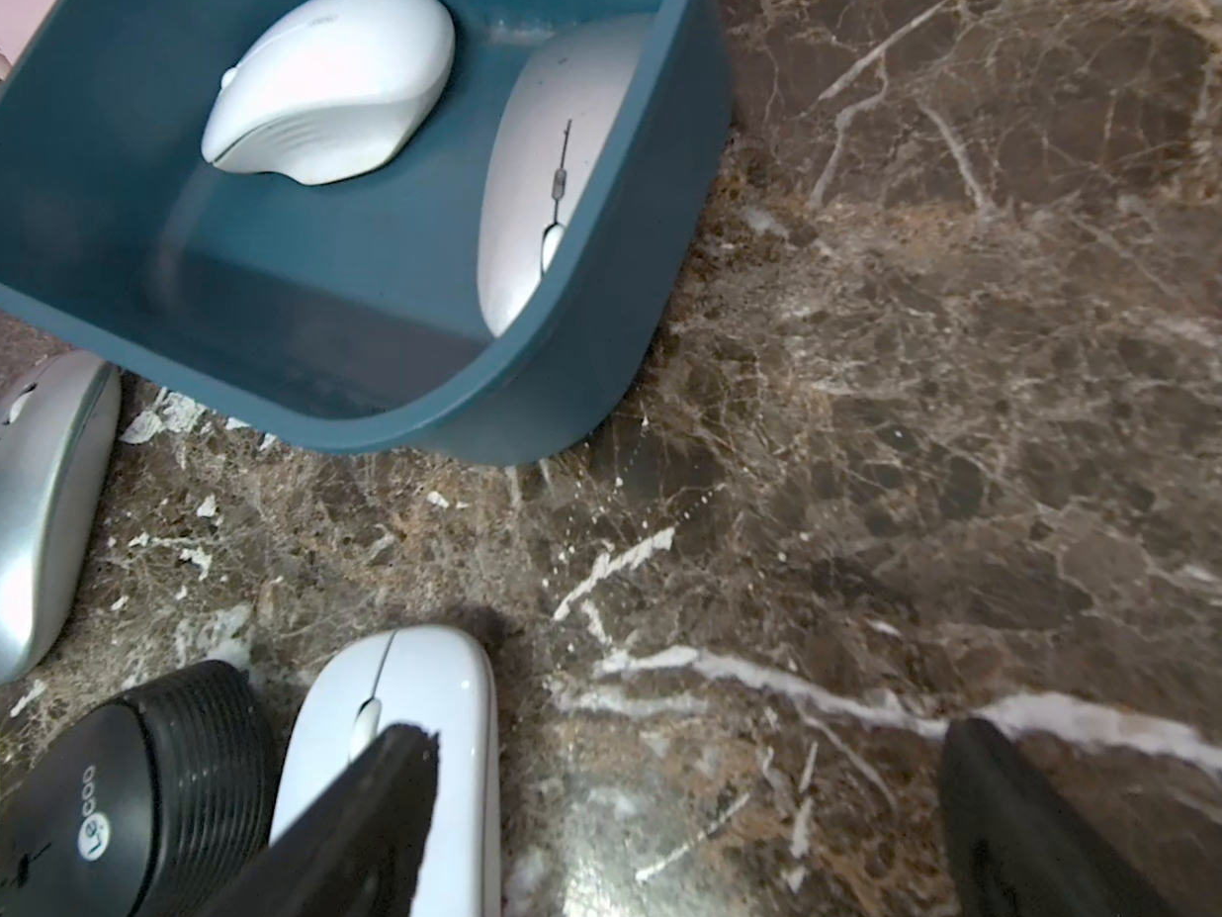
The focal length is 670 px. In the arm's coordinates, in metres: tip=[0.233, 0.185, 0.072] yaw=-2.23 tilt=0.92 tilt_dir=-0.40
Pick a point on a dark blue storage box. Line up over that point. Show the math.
Dark blue storage box: at (292, 301)
Going straight down, the gripper lands at: (768, 738)
Offset right in the image: about -0.167 m
Offset up in the image: about 0.130 m
Image right, in the arm's axes = (cos(yaw), sin(yaw)) = (cos(-2.23), sin(-2.23)) = (-0.612, -0.790)
Image up, in the arm's axes = (-sin(yaw), cos(yaw)) = (0.790, -0.612)
Move = offset right * image right + offset up * image up = -0.167 * (-0.612, -0.790) + 0.130 * (0.790, -0.612) = (0.205, 0.052) m
Goal = tip + move = (0.233, 0.185) + (0.205, 0.052) = (0.438, 0.237) m
Distance to move = sqrt(0.205^2 + 0.052^2) = 0.211 m
Lined up before moving (within 0.02 m)? 0.211 >= 0.02, so no
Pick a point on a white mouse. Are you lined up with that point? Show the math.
White mouse: at (575, 78)
Going straight down, the gripper lands at: (768, 738)
Offset right in the image: about -0.042 m
Offset up in the image: about 0.162 m
Image right, in the arm's axes = (cos(yaw), sin(yaw)) = (cos(-2.23), sin(-2.23)) = (-0.612, -0.790)
Image up, in the arm's axes = (-sin(yaw), cos(yaw)) = (0.790, -0.612)
Move = offset right * image right + offset up * image up = -0.042 * (-0.612, -0.790) + 0.162 * (0.790, -0.612) = (0.154, -0.066) m
Goal = tip + move = (0.233, 0.185) + (0.154, -0.066) = (0.387, 0.119) m
Distance to move = sqrt(0.154^2 + (-0.066)^2) = 0.168 m
Lined up (within 0.02 m)? 0.168 >= 0.02, so no
